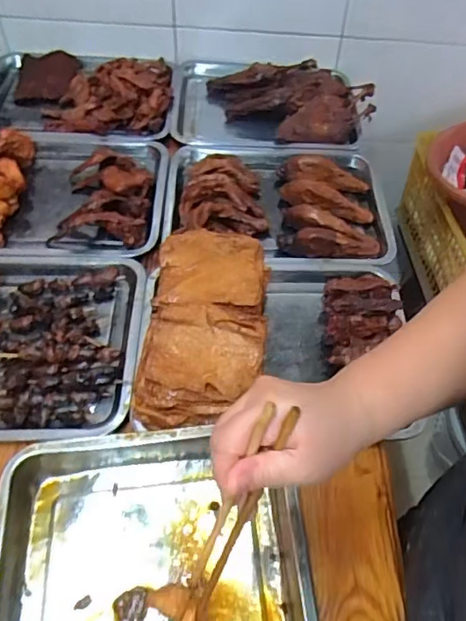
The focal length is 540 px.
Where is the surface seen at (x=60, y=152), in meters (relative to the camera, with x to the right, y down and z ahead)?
(-0.287, -0.266, 0.914)

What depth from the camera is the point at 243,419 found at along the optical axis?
0.38m

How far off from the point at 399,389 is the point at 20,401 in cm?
45.2

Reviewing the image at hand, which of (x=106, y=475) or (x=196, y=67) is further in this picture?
(x=196, y=67)

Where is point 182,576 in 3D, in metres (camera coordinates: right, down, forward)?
(-0.048, 0.264, 0.576)

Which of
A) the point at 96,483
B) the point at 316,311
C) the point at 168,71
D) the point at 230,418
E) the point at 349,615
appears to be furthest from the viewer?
the point at 168,71

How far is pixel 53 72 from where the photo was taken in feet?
3.27

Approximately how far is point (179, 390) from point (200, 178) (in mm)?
364

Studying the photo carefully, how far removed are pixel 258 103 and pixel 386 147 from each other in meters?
0.42

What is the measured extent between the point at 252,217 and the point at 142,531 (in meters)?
0.45

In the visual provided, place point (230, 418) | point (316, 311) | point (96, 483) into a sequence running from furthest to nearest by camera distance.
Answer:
point (316, 311)
point (96, 483)
point (230, 418)

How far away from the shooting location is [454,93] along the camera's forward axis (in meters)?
1.12

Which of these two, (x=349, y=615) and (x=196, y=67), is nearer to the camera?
(x=349, y=615)

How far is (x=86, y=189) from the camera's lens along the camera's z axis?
864 mm

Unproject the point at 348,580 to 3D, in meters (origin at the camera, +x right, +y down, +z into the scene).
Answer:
(0.119, 0.272, 0.571)

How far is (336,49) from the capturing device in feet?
3.58

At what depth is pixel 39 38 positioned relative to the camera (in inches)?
40.52

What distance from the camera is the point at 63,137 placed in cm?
90.7

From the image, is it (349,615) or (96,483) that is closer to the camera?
(349,615)

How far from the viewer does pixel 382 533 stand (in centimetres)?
60.1

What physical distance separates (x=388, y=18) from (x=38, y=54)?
684mm

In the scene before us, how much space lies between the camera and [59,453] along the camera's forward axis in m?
0.60

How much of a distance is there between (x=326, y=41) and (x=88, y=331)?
77.7cm
